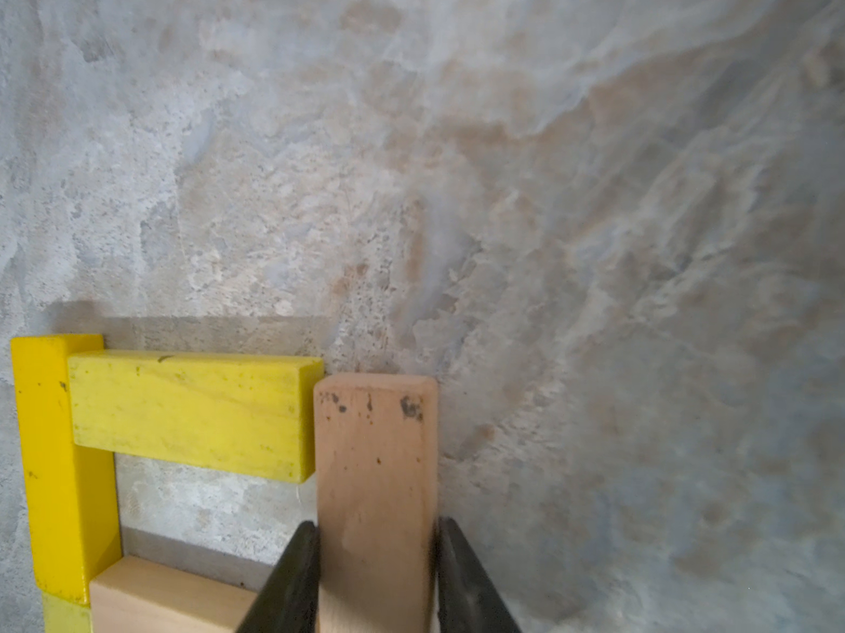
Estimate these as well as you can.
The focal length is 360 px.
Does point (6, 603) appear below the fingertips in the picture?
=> Yes
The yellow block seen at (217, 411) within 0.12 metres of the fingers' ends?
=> Yes
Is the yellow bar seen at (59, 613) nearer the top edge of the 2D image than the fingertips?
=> No
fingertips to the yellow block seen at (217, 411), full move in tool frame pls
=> 0.044 metres to the left, 0.022 metres up, 0.019 metres forward
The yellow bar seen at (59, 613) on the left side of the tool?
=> Yes
